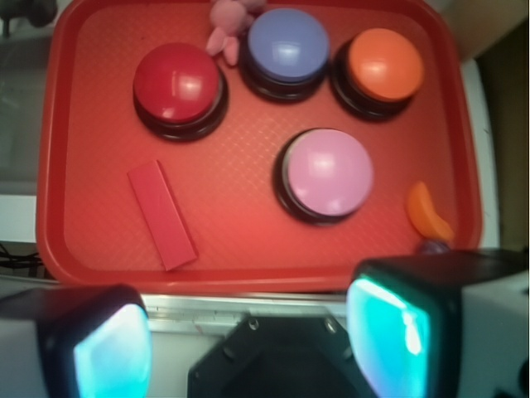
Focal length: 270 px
Q: What's the minimum gripper opening that fits around the red button?
A: 0.077m
B: 0.036m
A: A: 0.077m
Q: How far is the red button from me, looking through this camera?
A: 0.578m
B: 0.229m
C: 0.144m
D: 0.363m
A: B: 0.229m
Q: The long red rectangular block: how long?
A: 0.273m
B: 0.096m
C: 0.162m
A: B: 0.096m
